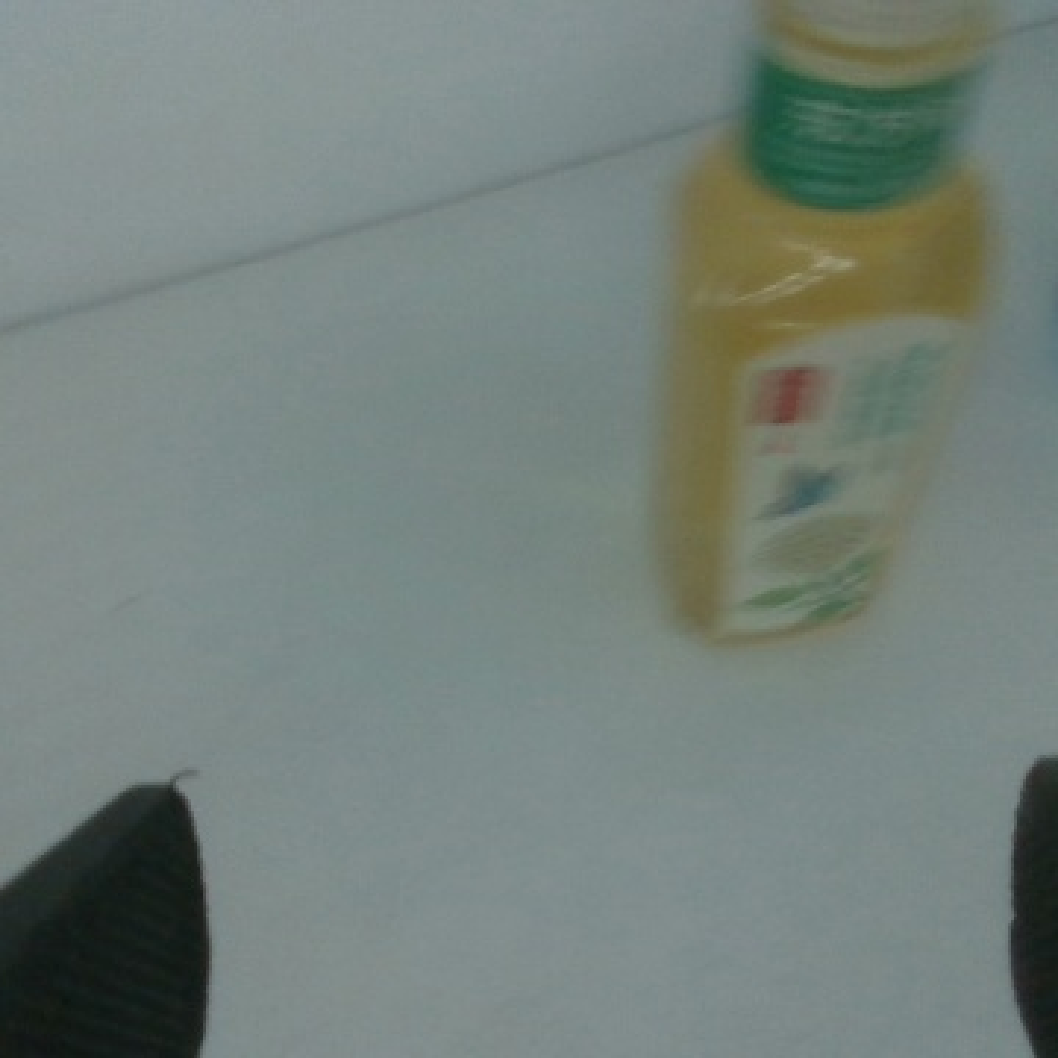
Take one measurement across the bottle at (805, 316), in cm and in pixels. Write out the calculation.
Real span: about 5.8 cm
Endpoints: (673, 308), (975, 328)
Span in the image = sqrt((975 - 673)^2 + (328 - 308)^2) = 303 px
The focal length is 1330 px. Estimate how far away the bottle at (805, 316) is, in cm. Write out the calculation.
Depth = focal length * real span / span in the image = 1330 * 5.8 / 303 = 25.5 cm
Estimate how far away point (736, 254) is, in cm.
25.1
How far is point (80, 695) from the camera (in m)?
0.361
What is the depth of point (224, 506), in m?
0.392
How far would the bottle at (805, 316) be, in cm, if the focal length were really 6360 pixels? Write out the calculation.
Depth = focal length * real span / span in the image = 6360 * 5.8 / 303 = 121.7 cm
